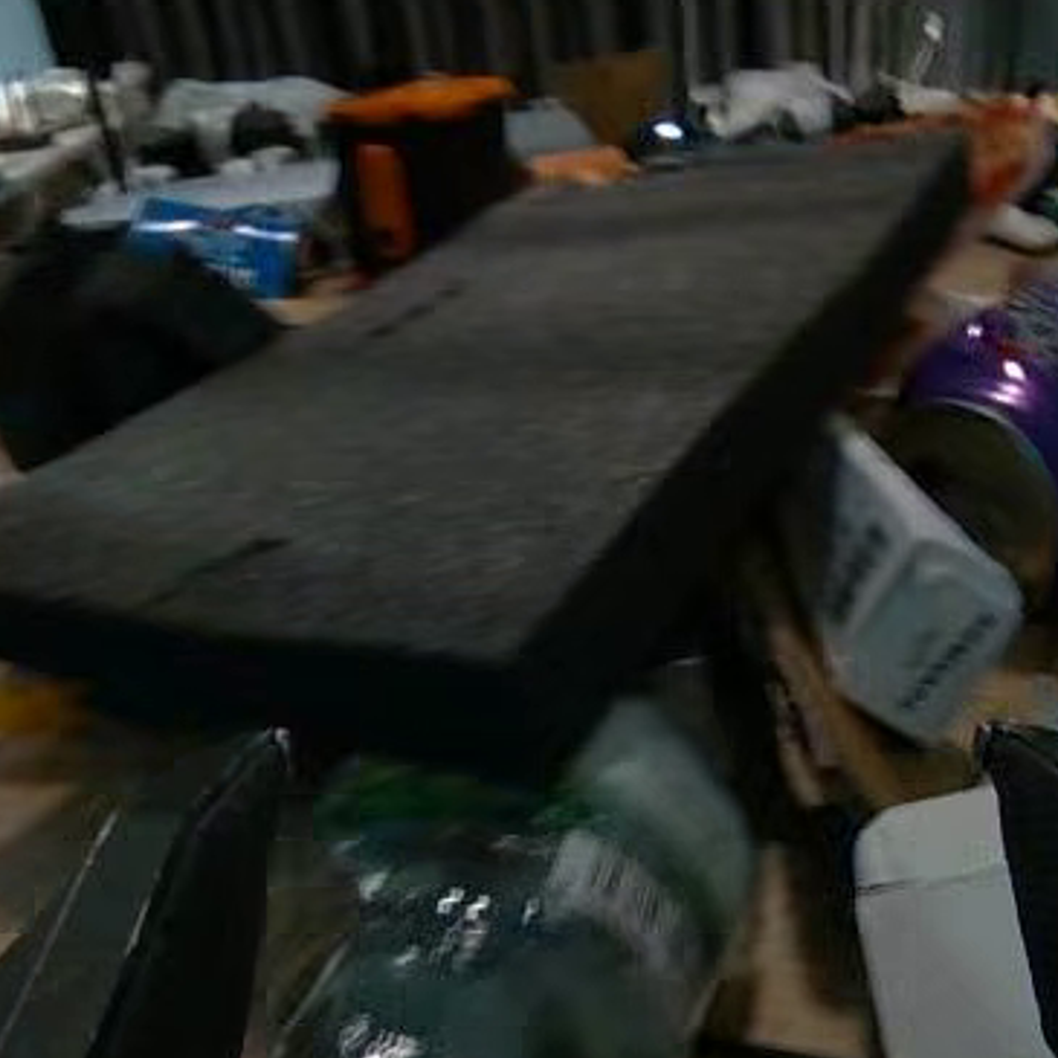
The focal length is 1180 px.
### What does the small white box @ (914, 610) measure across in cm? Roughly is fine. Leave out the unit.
3

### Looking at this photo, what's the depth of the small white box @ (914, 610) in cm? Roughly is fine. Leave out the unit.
19

